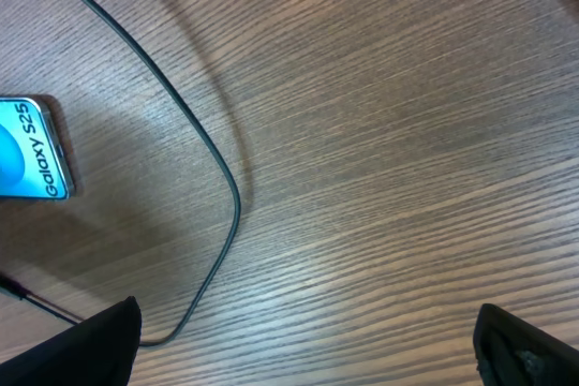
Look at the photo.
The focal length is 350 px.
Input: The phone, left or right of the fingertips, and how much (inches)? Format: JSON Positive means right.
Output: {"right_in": -7.9}
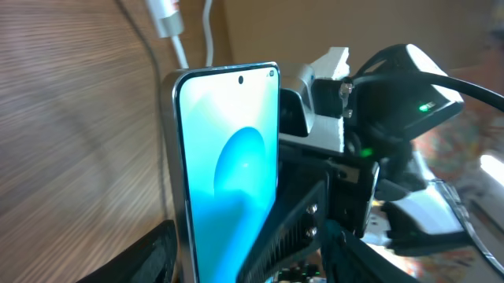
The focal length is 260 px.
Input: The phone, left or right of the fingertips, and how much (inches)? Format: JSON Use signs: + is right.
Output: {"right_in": -0.4}
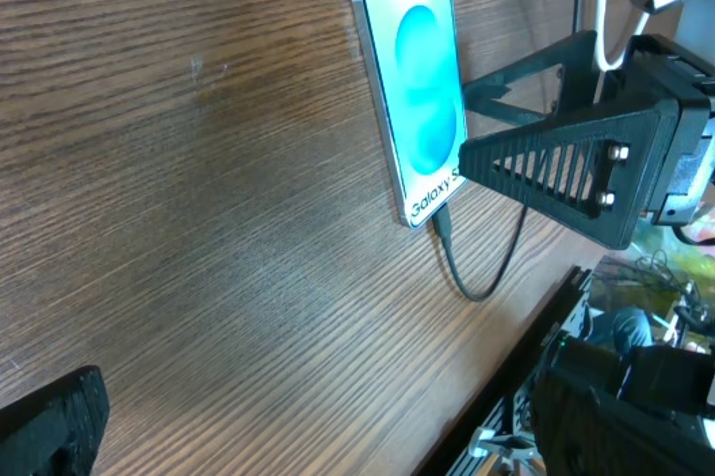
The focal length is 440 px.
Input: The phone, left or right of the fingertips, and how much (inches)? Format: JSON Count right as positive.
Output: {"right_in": 1.7}
